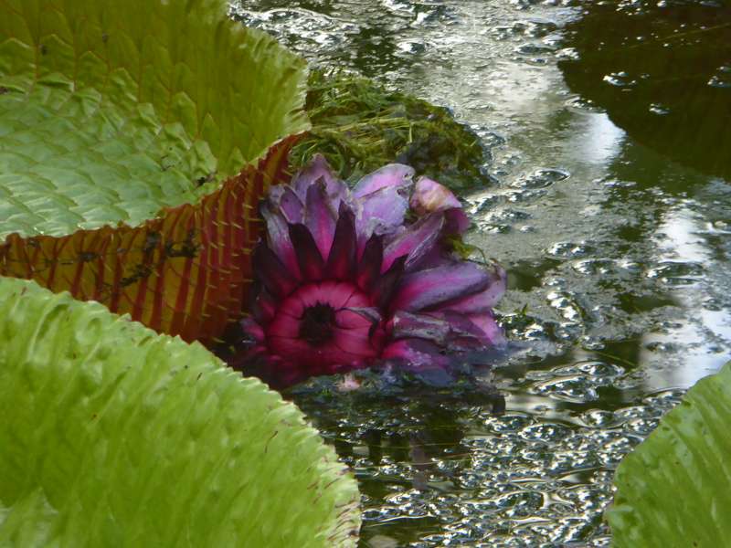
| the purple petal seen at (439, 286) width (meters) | 0.03 |
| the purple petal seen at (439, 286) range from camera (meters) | 1.79 |
